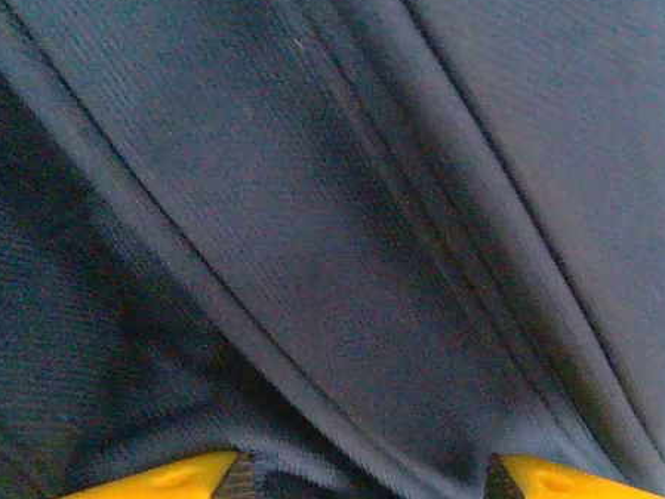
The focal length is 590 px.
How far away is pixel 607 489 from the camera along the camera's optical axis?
7.4cm

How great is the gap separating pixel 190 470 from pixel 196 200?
1.49 inches

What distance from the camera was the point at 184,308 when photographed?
0.091 meters

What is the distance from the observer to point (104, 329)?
0.092 metres

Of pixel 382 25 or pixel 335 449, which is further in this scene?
pixel 335 449

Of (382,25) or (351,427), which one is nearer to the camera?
(382,25)

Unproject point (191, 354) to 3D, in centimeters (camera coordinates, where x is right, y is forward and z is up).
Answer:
(-2.2, 9.3, -1.7)

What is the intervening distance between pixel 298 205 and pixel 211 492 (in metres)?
0.041

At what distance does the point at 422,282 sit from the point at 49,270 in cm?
5.7

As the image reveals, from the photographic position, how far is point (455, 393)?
0.096 m

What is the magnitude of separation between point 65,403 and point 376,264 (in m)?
0.052

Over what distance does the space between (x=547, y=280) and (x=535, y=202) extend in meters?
0.012

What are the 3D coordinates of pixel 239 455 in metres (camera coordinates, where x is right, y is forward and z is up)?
(-0.014, 0.086, -0.030)

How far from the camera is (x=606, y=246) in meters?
0.085

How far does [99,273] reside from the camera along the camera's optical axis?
3.60 inches

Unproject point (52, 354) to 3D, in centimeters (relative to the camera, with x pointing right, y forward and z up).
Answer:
(-4.2, 8.9, -1.6)

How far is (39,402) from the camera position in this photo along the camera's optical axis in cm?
8.8

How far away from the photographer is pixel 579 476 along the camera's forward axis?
3.06 inches

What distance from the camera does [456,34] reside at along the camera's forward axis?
7.3 centimetres
